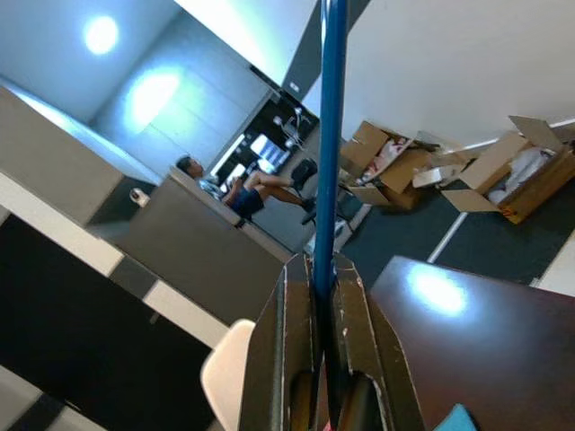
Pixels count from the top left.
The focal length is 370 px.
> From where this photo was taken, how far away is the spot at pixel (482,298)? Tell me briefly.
In camera coordinates, the spot at pixel (482,298) has a depth of 37.8 centimeters.
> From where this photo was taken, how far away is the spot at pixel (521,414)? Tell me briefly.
In camera coordinates, the spot at pixel (521,414) has a depth of 26.8 centimeters.
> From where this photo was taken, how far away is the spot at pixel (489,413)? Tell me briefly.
In camera coordinates, the spot at pixel (489,413) has a depth of 29.1 centimeters.
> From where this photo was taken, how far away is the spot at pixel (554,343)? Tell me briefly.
In camera coordinates, the spot at pixel (554,343) has a depth of 28.1 centimeters.
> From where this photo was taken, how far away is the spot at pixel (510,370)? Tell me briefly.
In camera coordinates, the spot at pixel (510,370) has a depth of 29.8 centimeters.
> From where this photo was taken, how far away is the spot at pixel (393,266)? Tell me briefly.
In camera coordinates, the spot at pixel (393,266) has a depth of 58.2 centimeters.
